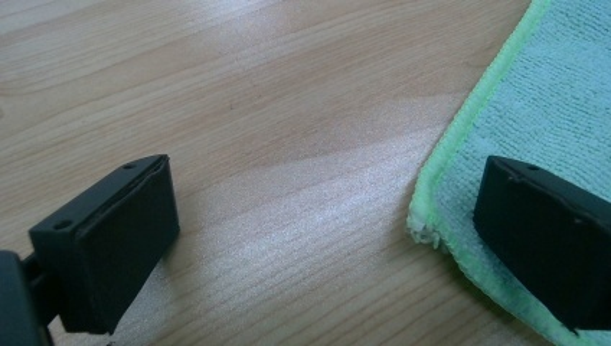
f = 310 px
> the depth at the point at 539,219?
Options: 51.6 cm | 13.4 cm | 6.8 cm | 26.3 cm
6.8 cm
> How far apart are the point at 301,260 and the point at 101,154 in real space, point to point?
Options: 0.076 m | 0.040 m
0.076 m
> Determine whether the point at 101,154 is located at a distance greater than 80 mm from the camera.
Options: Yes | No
Yes
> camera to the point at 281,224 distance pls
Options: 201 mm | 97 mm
97 mm
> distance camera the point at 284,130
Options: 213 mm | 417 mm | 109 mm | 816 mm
109 mm
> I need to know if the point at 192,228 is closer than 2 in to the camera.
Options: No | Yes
No
